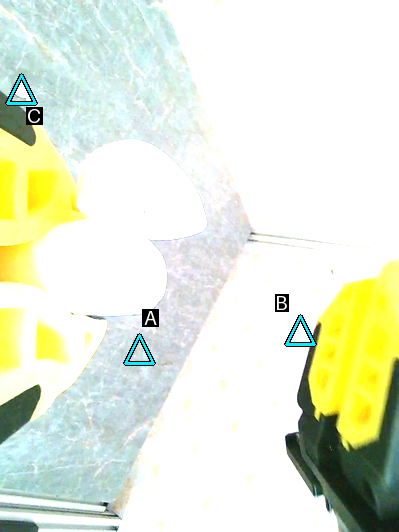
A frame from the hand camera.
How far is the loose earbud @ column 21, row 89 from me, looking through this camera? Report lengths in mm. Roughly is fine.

About 370 mm.

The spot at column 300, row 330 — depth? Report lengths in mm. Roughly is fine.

About 737 mm.

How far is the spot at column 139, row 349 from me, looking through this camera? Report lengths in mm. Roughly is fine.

About 608 mm.

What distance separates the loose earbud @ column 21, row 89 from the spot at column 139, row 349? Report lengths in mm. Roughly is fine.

About 442 mm.

